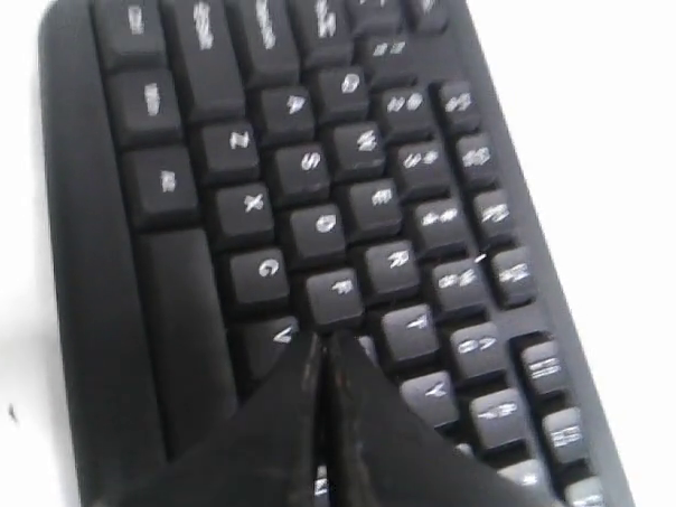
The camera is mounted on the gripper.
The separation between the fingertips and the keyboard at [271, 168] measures 6.9 cm.
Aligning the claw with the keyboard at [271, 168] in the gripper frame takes 1.4 cm left and 3.9 cm up.
